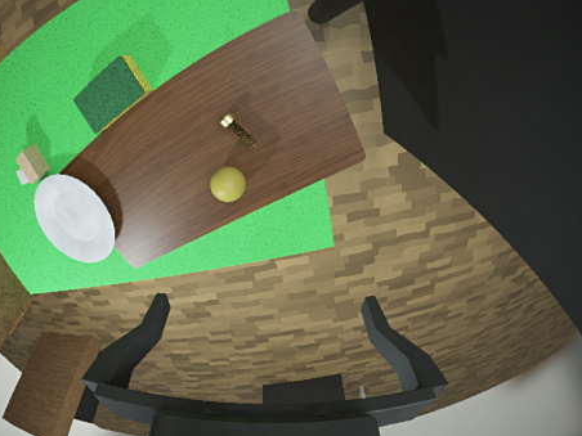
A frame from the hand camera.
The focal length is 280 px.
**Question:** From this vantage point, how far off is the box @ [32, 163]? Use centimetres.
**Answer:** 37.4 cm

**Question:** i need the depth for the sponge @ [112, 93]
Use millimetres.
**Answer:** 337 mm

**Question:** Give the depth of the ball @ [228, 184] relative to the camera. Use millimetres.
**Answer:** 415 mm

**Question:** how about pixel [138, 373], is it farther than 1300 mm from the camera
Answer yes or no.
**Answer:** yes

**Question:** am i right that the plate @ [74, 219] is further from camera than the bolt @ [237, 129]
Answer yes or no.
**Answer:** yes

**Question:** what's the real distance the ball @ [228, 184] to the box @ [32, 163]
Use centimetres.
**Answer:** 40.0 cm

